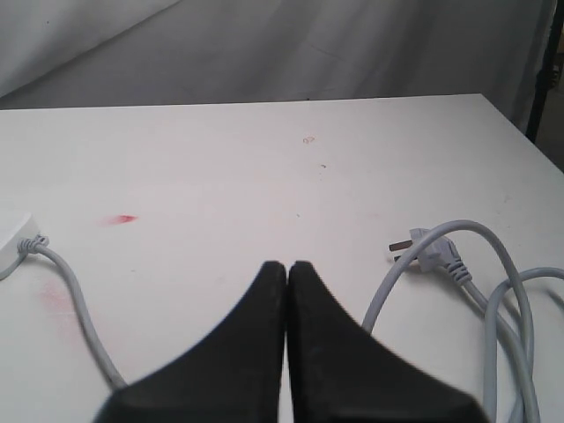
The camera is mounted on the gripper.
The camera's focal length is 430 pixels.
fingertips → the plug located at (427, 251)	0.248 m
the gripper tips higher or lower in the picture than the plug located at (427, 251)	lower
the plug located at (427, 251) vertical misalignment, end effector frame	down by 0.089 m
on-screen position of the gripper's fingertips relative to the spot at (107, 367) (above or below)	above
